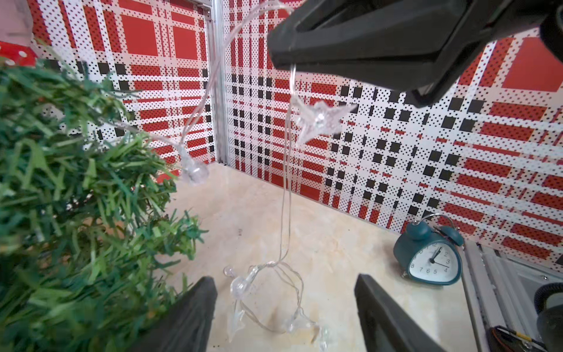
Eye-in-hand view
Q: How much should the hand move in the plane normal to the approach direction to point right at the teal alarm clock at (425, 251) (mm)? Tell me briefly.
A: Go 229 millimetres right and 162 millimetres down.
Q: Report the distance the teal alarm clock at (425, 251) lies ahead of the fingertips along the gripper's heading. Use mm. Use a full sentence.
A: The forward offset of the teal alarm clock at (425, 251) from the gripper's fingertips along the tool axis is 172 millimetres.
